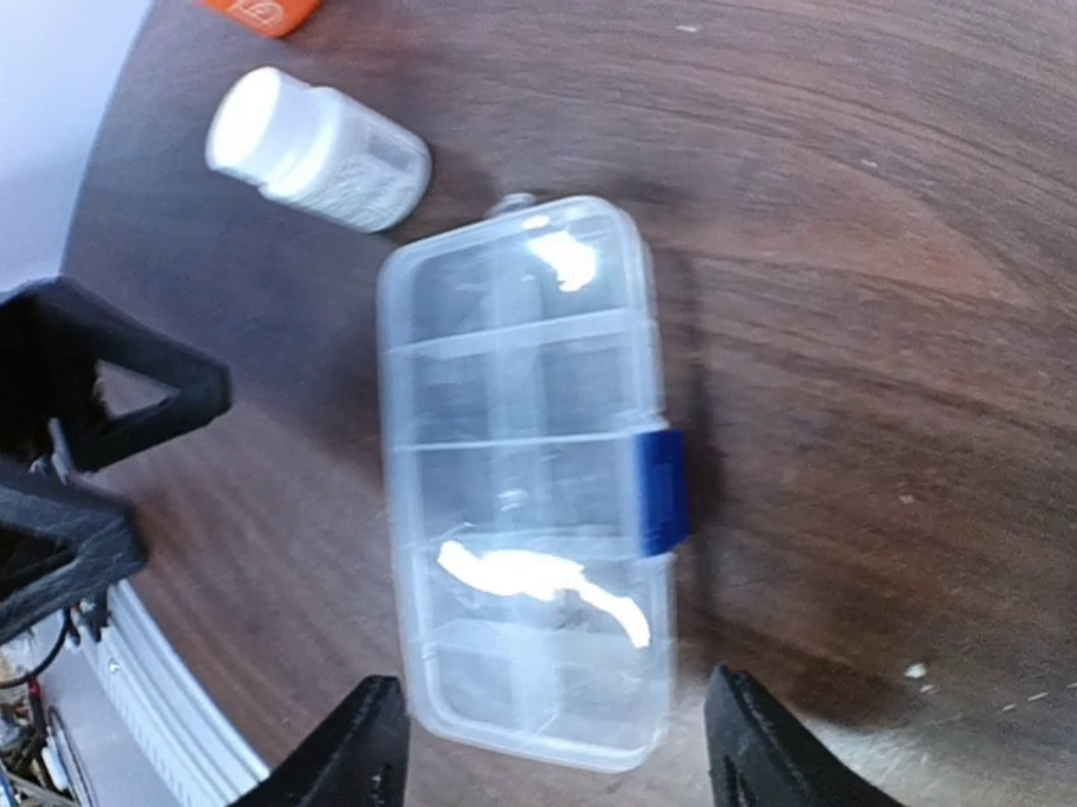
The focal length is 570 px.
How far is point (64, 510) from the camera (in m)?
0.08
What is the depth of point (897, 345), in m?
0.10
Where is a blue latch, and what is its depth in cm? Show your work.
Position in the image: (660, 449)
Endpoints: (659, 431), (666, 550)
Size in the image = √((666 − 659)² + (550 − 431)²) = 119 px
Real size ≈ 2.4 cm
Distance = focal length × real size ÷ size in the image = 570 × 2.4 ÷ 119 = 11.5 cm
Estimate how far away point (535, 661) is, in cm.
12.9
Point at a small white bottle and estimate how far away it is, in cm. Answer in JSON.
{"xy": [320, 152], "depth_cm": 13.0}
